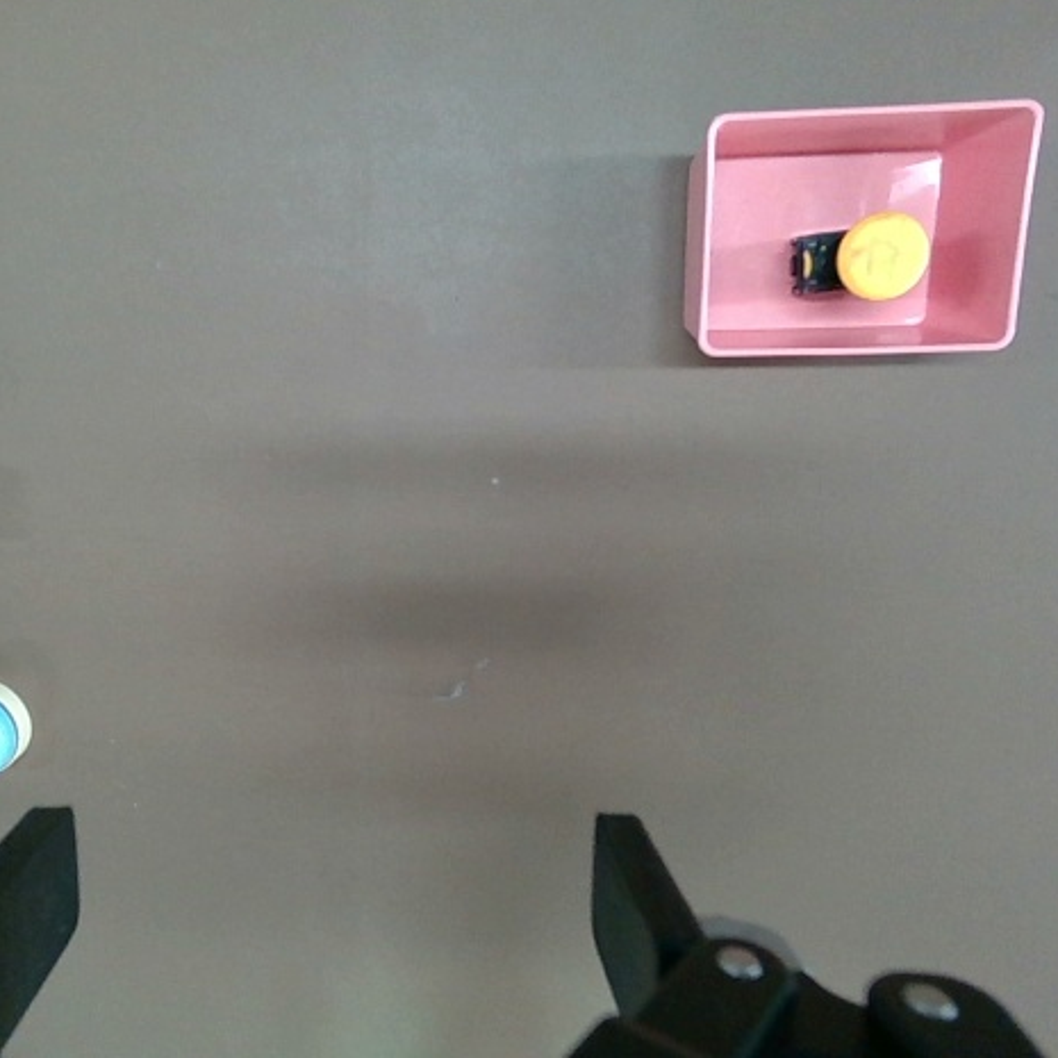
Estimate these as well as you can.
Tell me if the yellow cap would slide into a 1.7 cm opening without touching the sides.
A: No B: Yes
A
So how far is the yellow cap near (883,255) from the pink bin near (777,176)?
A: 14.2 cm B: 9.6 cm
B
How far is the pink bin from me, looking through this camera?
A: 99.4 cm B: 46.5 cm
B
